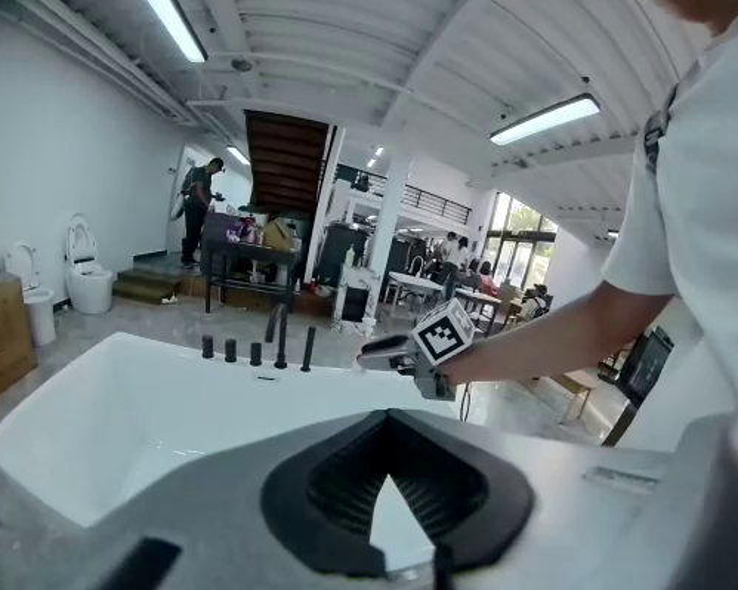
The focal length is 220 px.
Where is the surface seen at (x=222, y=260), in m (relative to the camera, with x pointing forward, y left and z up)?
(2.688, 1.947, 0.460)

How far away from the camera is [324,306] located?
10.251 ft

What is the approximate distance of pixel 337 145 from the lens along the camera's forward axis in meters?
3.01

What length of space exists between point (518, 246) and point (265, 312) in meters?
6.15

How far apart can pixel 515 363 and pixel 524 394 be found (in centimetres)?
265.5

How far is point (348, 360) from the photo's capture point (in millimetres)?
2230

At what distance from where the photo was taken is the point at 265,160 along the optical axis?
3540 mm

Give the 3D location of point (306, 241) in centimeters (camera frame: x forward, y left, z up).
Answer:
(375.5, 107.2, 92.2)

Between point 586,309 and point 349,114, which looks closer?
point 586,309

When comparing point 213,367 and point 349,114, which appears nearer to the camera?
point 213,367

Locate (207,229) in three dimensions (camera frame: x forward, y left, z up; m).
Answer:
(2.689, 2.231, 0.909)

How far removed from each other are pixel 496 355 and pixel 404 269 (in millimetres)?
3357

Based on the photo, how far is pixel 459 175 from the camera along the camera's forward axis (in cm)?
541.1

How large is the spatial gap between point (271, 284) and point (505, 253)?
5.67 m

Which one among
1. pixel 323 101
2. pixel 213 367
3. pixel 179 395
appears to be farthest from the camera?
pixel 323 101

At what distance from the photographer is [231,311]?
2.65 metres

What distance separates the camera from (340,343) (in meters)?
2.54

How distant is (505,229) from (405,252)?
12.232 feet

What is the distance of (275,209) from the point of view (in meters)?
4.67

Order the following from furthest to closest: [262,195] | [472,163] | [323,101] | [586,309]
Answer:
[262,195] > [472,163] > [323,101] > [586,309]

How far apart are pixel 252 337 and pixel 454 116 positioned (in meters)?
3.36

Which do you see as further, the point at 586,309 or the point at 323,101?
the point at 323,101

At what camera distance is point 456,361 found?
0.34m
